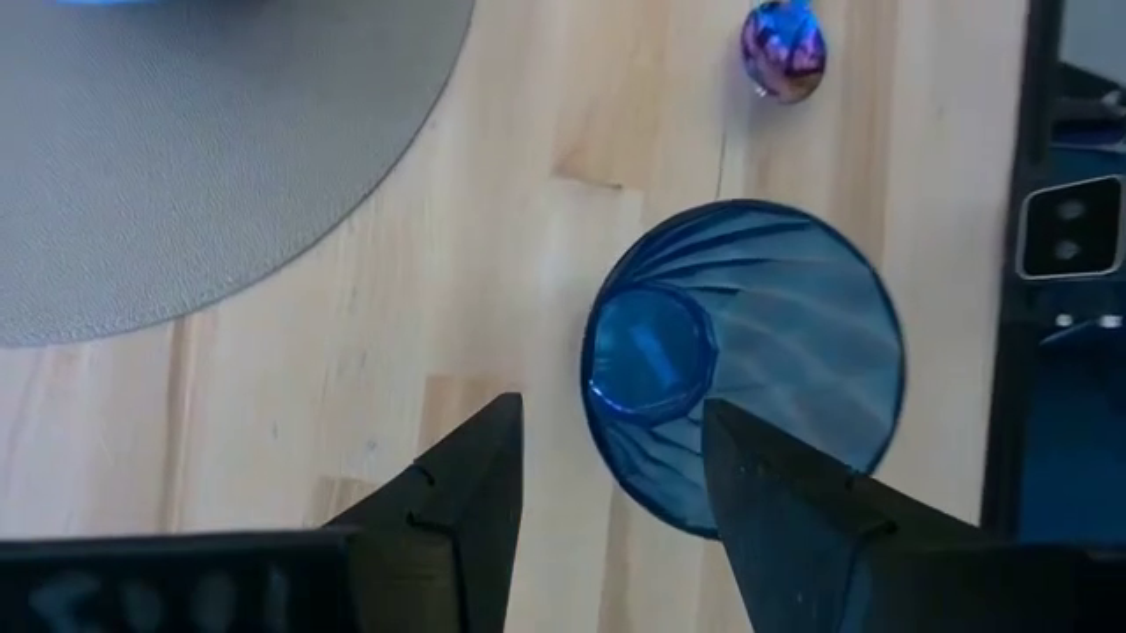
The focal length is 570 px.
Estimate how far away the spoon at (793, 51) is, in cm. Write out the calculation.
Physical span ≈ 3.8 cm
Edge pixels: (741, 51), (826, 51)
Span in the image = 826 - 741 = 85 px
Distance = focal length · physical span / span in the image = 570 · 3.8 / 85 = 25.5 cm
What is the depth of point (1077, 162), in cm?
28.1
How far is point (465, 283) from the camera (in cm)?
24.9
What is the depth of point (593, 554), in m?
0.255
